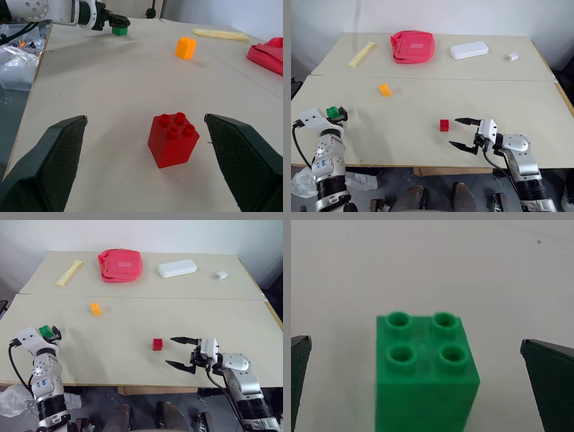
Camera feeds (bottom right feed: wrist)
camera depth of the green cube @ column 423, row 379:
93 millimetres
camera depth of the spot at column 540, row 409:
94 millimetres
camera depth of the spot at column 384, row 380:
91 millimetres
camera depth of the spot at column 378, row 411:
99 millimetres
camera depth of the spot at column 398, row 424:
106 millimetres
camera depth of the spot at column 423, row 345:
102 millimetres
